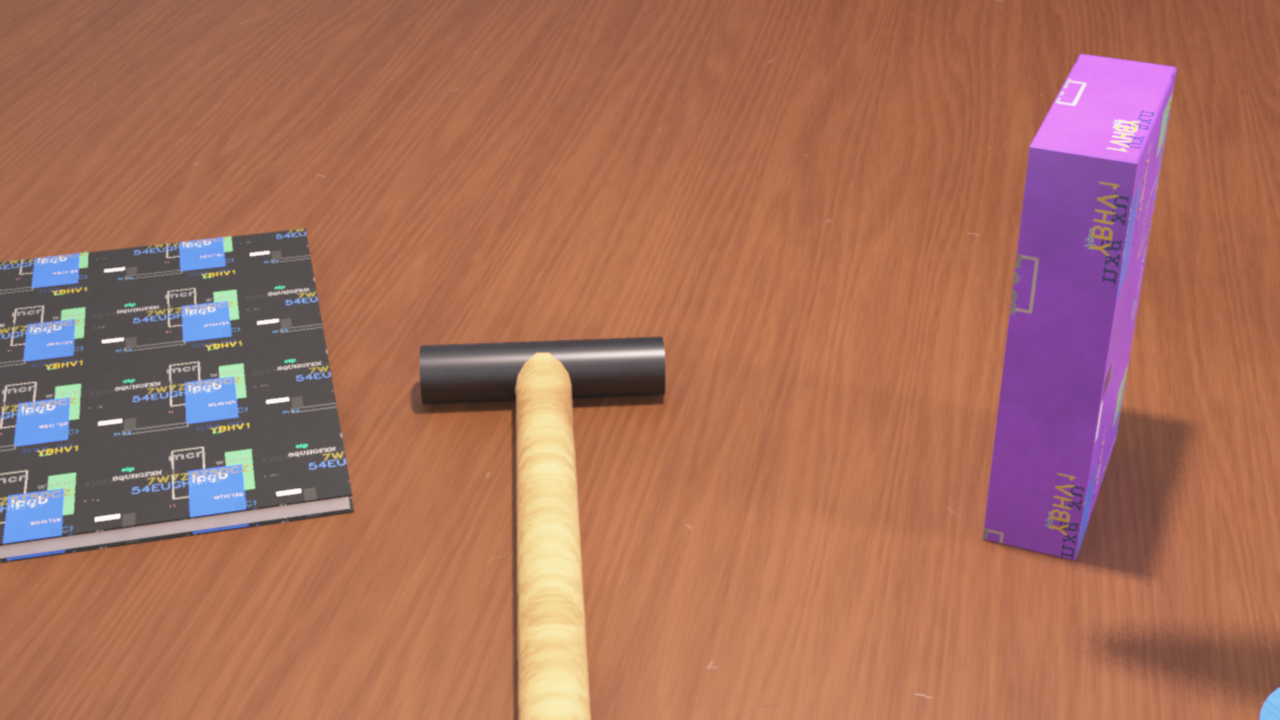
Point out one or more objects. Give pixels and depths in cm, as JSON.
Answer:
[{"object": "box", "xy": [1075, 300], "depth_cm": 64.3}]

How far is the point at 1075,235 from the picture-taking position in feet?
2.067

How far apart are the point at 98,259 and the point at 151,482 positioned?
0.212 meters

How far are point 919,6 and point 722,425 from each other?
56.1 cm

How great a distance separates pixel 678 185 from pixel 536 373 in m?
0.254

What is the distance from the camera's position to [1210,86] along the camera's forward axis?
3.657ft

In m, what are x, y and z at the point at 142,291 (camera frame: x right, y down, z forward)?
(-0.247, -0.034, 0.872)

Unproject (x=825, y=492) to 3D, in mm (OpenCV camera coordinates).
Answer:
(78, 56, 739)

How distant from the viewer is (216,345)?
0.827 metres

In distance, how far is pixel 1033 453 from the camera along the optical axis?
0.681m

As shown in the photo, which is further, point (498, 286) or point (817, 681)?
point (498, 286)

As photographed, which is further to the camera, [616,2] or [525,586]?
[616,2]

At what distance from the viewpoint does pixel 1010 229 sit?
94.6cm

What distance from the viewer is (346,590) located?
2.248ft

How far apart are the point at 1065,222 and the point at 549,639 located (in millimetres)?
237

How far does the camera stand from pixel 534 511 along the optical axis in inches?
27.09

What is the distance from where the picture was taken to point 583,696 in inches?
23.76

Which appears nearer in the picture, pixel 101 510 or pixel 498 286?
pixel 101 510
